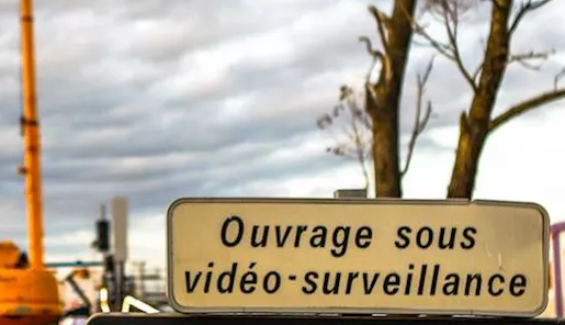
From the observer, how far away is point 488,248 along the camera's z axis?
4068 millimetres

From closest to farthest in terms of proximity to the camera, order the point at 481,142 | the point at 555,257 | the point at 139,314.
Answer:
1. the point at 139,314
2. the point at 481,142
3. the point at 555,257

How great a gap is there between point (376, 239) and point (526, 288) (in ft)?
1.38

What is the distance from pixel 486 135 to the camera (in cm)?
1494

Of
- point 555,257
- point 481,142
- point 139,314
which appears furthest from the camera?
point 555,257

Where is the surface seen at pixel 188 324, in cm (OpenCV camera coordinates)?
(-25, 43, 393)

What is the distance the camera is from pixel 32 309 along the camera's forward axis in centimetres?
2404

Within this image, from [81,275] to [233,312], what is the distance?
83.7 feet

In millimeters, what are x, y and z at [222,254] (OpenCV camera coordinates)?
(-161, 246, 3978)

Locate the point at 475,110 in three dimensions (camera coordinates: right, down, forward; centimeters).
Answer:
(190, -51, 1499)

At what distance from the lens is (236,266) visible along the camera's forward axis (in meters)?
3.99

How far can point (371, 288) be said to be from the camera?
4.03 metres

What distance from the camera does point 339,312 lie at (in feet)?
13.3

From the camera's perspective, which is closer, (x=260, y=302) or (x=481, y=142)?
(x=260, y=302)

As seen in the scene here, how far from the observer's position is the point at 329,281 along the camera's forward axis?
13.2 feet

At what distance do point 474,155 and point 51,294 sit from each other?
11586 millimetres

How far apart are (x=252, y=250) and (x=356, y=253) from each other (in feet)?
0.91

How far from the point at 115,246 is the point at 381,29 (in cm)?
1043

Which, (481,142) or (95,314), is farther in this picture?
(481,142)

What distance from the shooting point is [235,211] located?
401 centimetres

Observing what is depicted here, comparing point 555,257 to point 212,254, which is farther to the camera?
point 555,257

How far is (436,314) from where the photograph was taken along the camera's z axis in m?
4.05

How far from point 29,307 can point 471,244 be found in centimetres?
2061
